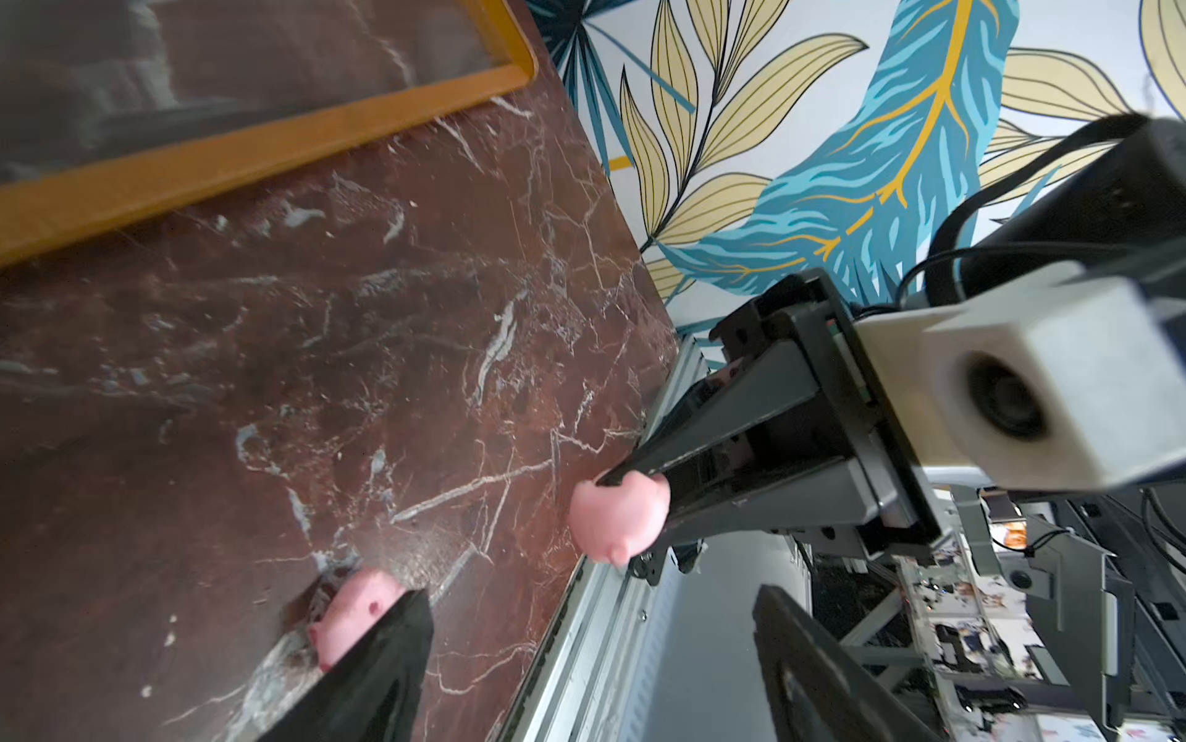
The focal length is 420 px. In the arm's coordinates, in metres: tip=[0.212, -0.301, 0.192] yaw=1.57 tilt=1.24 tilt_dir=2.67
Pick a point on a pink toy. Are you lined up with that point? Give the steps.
Pink toy: pixel (615, 516)
Spot straight below the gripper: (281, 619)
Error right in the picture ~ 0.021 m
Error up in the picture ~ 0.023 m
Picture right, in the arm's axes = (cos(yaw), sin(yaw)) = (cos(1.57), sin(1.57)) = (0.001, 1.000)
Picture up, in the arm's axes = (-sin(yaw), cos(yaw)) = (-1.000, 0.001)
Move = error right * picture right + error up * picture up = 0.021 * (0.001, 1.000) + 0.023 * (-1.000, 0.001) = (-0.023, 0.021) m
Goal = tip + move = (0.212, -0.301) + (-0.023, 0.021) = (0.189, -0.280) m
Distance to move = sqrt((-0.023)**2 + 0.021**2) = 0.031 m
Lined up (within 0.02 m)? 0.031 >= 0.02, so no
